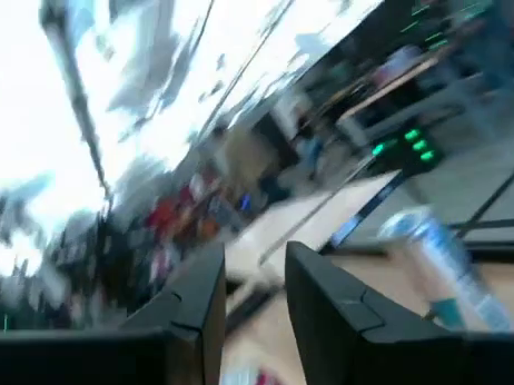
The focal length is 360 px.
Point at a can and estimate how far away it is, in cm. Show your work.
Pixel: (423, 248)
Opposite edges: (422, 295), (469, 258)
Size in the image = √((469 − 422)² + (295 − 258)²) = 60 px
Real size ≈ 5.1 cm
Depth = focal length × real size / size in the image = 360 × 5.1 / 60 = 30.6 cm
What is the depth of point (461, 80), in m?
3.504
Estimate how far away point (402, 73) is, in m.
3.662
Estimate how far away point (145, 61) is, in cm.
337.3
